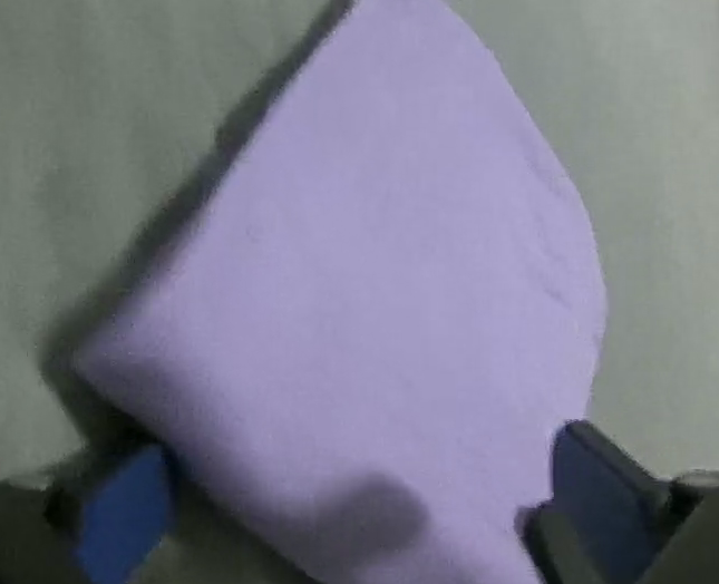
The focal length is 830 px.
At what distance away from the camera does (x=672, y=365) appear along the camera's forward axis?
45.8 centimetres

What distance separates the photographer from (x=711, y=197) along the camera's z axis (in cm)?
69.8

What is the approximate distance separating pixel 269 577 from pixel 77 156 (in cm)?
9.3

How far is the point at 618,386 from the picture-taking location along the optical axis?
0.370m

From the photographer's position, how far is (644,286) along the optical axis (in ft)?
1.458

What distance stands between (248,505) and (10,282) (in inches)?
2.32

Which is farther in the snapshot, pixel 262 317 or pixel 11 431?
pixel 262 317

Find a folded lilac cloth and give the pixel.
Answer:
(384, 260)

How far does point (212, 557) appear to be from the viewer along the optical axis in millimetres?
155

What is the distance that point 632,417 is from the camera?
1.239ft

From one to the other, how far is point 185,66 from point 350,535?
4.15 inches

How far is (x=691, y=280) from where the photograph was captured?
55.2 cm

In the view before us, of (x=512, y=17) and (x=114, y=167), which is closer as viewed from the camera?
(x=114, y=167)

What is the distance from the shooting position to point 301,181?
0.177 meters

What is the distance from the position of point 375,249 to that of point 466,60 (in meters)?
0.095

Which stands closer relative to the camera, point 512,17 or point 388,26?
point 388,26

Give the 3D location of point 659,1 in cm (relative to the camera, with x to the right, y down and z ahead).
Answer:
(28.8, -27.6, 72.4)

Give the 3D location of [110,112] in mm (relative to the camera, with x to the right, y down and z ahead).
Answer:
(-49, -35, 154)
